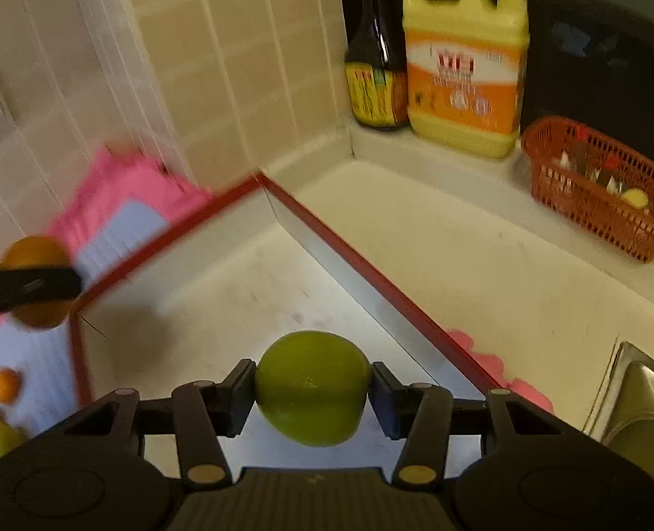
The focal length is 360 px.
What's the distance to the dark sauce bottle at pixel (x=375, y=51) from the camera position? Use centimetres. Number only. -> 38.9
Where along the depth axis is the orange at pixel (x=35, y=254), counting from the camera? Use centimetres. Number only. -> 15.4
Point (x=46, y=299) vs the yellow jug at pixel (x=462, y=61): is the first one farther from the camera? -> No
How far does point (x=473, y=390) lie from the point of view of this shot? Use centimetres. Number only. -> 17.8
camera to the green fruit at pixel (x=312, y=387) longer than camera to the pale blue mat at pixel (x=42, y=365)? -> No
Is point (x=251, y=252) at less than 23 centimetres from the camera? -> No
